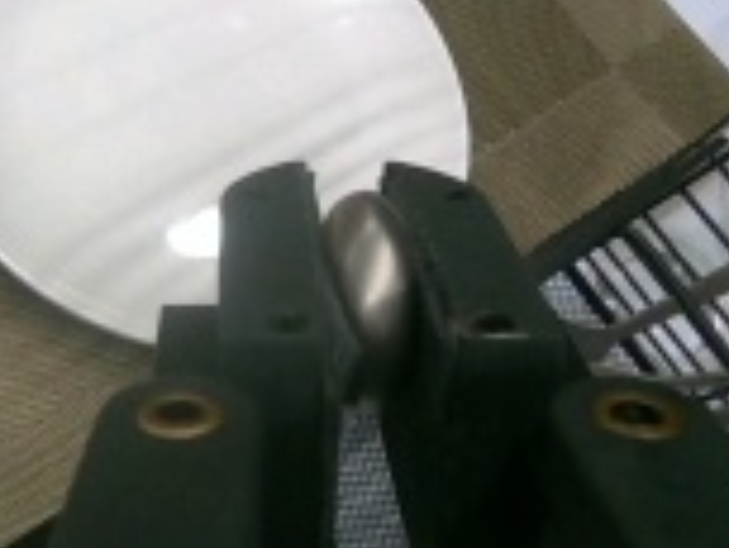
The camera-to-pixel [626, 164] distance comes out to 44.8 cm.
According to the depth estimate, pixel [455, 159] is 38.7 cm from the camera.
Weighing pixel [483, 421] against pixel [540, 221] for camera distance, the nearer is pixel [483, 421].
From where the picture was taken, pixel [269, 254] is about 9.1 cm away.
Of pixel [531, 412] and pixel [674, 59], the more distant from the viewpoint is pixel [674, 59].
